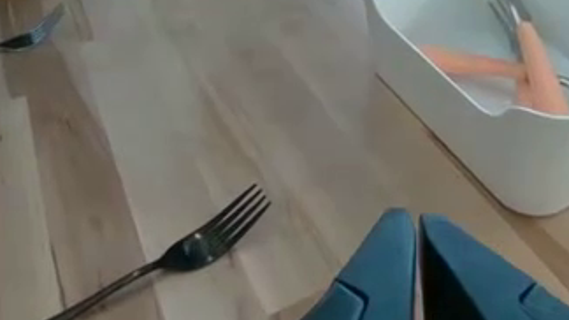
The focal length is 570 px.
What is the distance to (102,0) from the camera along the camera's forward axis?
0.53 m

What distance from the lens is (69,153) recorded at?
388mm

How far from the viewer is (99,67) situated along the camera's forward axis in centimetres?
45.2

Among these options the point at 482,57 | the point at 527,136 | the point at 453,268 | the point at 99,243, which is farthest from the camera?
the point at 482,57

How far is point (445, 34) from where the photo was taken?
410 mm

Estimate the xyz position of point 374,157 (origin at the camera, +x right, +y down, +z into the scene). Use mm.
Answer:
(56, -2, 347)

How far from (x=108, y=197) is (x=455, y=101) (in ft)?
0.69

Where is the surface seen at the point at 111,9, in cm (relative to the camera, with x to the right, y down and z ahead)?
(-14.6, -13.0, 51.4)

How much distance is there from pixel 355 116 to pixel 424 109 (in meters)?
0.05

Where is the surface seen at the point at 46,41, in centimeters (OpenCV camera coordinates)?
(-18.8, -9.6, 48.8)

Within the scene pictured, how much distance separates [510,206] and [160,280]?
0.619 ft

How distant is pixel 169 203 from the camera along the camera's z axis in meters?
0.34

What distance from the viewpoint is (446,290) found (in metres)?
0.08

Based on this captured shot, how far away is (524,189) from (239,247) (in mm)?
154

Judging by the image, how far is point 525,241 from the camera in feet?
0.94

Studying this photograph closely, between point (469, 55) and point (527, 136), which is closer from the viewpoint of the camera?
point (527, 136)

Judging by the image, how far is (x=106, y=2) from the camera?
1.713ft

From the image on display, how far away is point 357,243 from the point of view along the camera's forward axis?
305 mm

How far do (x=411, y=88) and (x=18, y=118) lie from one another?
0.27 meters

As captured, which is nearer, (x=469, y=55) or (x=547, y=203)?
(x=547, y=203)

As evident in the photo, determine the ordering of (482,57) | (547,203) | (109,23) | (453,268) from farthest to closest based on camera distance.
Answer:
(109,23)
(482,57)
(547,203)
(453,268)

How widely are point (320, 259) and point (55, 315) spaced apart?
0.13m

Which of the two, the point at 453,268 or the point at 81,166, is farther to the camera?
the point at 81,166
